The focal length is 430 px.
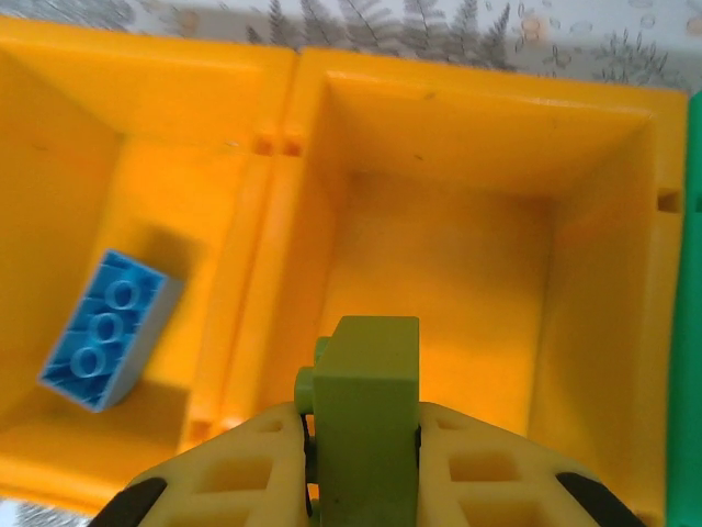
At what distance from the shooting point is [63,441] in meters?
0.177

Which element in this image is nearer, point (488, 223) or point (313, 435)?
point (313, 435)

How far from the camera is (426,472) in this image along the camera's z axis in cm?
6.6

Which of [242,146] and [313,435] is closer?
[313,435]

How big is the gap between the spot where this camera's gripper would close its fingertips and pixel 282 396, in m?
0.057

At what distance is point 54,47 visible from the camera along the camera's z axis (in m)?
0.148

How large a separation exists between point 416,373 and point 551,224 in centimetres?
14.5

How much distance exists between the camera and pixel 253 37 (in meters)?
0.229

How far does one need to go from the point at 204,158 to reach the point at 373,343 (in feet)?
0.536

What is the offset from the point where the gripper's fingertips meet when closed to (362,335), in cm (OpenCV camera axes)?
(0.1, -1.9, 0.3)

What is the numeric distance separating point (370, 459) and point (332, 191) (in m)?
0.117

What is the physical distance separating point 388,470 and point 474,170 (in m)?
0.136

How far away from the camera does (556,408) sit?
0.161 meters

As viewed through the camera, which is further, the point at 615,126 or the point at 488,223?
the point at 488,223

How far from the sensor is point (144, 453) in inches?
7.18

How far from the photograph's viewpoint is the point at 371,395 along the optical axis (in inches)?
3.09

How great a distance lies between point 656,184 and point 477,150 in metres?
0.062

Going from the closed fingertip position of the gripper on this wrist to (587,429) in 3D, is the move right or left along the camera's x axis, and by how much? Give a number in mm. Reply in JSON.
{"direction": "right", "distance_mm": 74}

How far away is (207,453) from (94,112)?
0.186 meters

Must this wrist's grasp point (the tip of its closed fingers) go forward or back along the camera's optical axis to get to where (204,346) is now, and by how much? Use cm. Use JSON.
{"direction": "forward", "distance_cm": 3.3}

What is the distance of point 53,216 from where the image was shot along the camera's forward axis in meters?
0.187

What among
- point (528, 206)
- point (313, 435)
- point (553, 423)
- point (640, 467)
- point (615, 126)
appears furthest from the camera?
point (528, 206)

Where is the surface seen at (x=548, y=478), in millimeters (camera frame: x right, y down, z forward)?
(28, 31, 62)

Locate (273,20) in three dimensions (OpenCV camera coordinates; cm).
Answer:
(-4.4, -13.1, 22.9)

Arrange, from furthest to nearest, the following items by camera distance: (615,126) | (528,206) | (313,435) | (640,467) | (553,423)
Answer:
1. (528,206)
2. (553,423)
3. (615,126)
4. (640,467)
5. (313,435)

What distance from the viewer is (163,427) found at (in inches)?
7.78

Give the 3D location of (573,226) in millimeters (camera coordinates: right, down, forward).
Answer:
(87, -15, 170)
